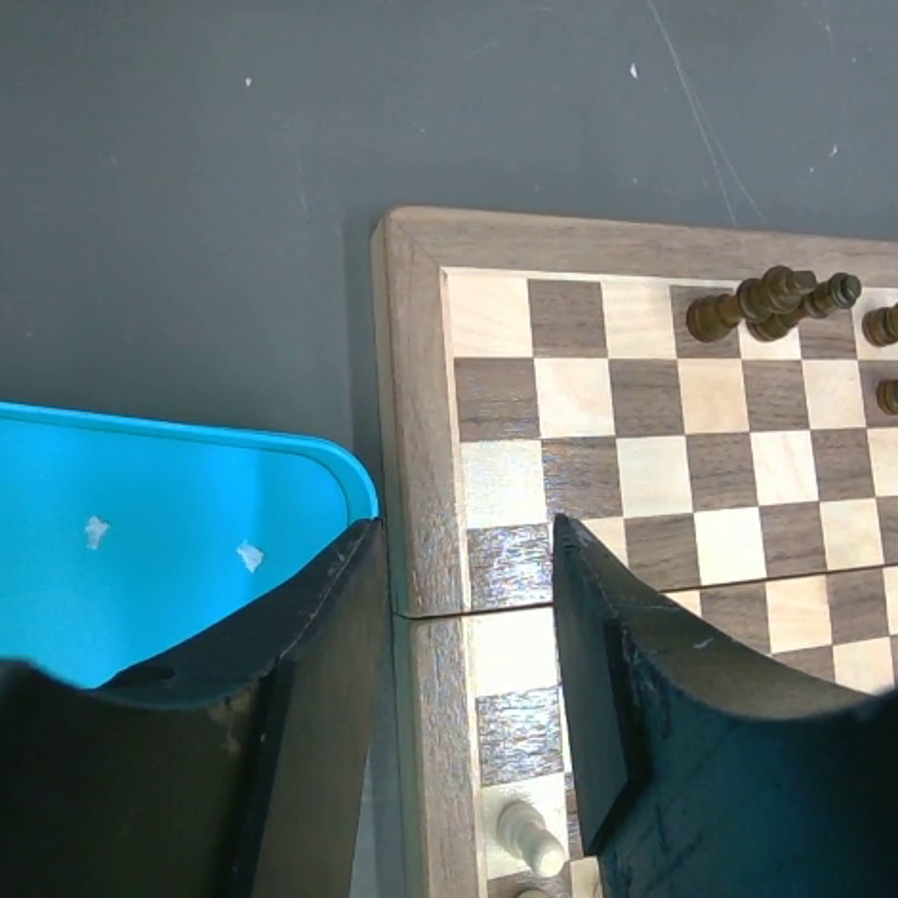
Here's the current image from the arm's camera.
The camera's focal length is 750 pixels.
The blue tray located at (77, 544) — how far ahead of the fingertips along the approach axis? About 2 inches
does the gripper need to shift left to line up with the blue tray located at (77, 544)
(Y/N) Y
